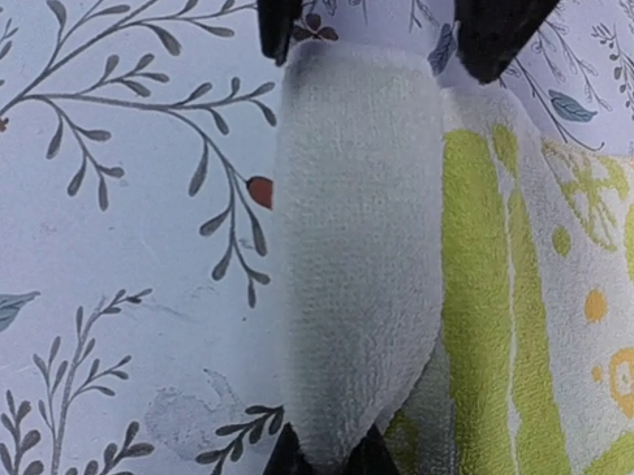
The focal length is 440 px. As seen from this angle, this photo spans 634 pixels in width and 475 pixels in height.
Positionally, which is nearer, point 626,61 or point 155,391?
point 155,391

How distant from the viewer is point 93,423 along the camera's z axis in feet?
0.290

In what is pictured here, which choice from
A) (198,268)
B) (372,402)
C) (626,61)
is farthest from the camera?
(626,61)

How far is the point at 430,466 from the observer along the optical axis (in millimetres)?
96

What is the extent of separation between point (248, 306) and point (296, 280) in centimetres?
2.4

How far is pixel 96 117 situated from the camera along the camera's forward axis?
0.101 meters

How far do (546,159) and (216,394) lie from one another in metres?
0.125

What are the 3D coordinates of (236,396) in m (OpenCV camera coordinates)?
(-0.019, 0.038, 0.101)

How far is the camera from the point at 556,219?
130 millimetres

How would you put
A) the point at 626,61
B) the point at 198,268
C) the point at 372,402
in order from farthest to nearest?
1. the point at 626,61
2. the point at 198,268
3. the point at 372,402

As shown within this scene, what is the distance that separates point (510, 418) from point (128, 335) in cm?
10.0

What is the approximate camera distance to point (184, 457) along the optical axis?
0.309 feet

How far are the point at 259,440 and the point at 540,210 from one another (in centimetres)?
10.6

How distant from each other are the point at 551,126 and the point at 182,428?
166 mm

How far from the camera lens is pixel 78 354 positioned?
0.090 metres

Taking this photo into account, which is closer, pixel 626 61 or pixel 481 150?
pixel 481 150

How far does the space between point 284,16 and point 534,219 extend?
98 millimetres

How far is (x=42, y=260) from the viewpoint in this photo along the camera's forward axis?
91 mm

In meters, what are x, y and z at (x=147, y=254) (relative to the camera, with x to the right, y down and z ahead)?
(-0.040, 0.004, 0.100)

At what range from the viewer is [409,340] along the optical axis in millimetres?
85

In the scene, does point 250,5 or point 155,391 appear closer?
point 155,391

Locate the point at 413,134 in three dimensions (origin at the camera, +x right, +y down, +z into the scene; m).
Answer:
(0.020, -0.021, 0.089)

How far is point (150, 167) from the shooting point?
104 millimetres
